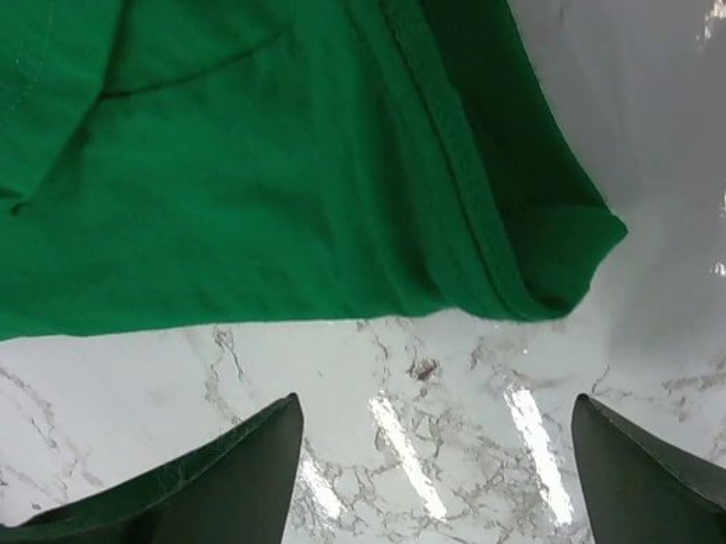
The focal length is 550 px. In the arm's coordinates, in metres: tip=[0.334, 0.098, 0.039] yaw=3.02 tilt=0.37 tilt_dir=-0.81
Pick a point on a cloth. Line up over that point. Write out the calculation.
Cloth: at (232, 161)
Spot straight below the gripper: (465, 344)
Gap right in the image ~ -0.060 m
Gap up in the image ~ 0.058 m
Image right, in the arm's axes = (cos(yaw), sin(yaw)) = (cos(3.02), sin(3.02)) = (-0.993, 0.121)
Image up, in the arm's axes = (-sin(yaw), cos(yaw)) = (-0.121, -0.993)
Move = gap right * image right + gap up * image up = -0.060 * (-0.993, 0.121) + 0.058 * (-0.121, -0.993) = (0.053, -0.065) m
Goal = tip + move = (0.334, 0.098) + (0.053, -0.065) = (0.387, 0.033) m
Length of the move = sqrt(0.053**2 + (-0.065)**2) = 0.084 m
Lined up before moving (within 0.02 m)? 0.084 >= 0.02, so no
